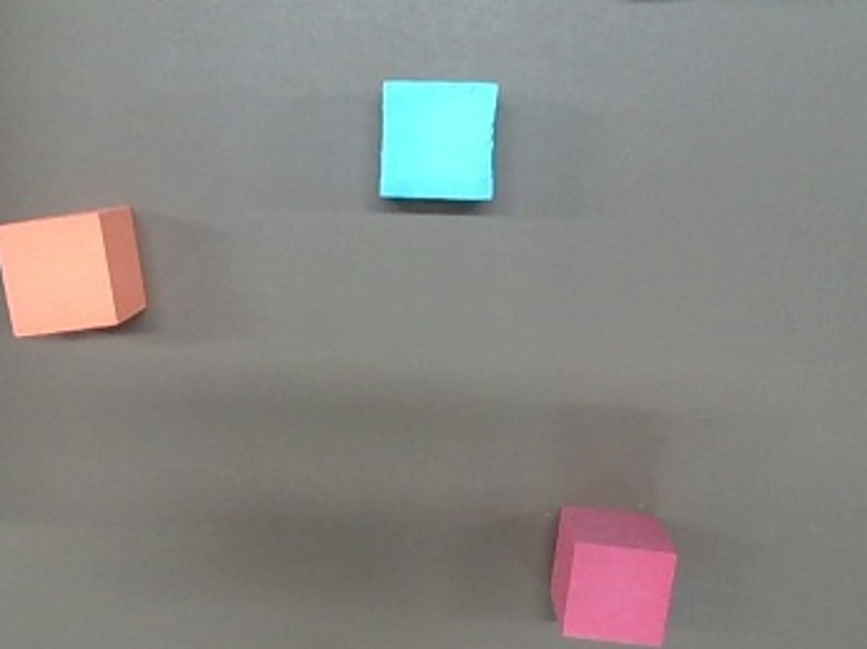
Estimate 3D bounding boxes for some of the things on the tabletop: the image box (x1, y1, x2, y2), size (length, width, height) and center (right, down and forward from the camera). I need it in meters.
pink cube: [551, 506, 677, 646]; [0.067, 0.066, 0.055]; [0.102, 0.146, 0.584] m

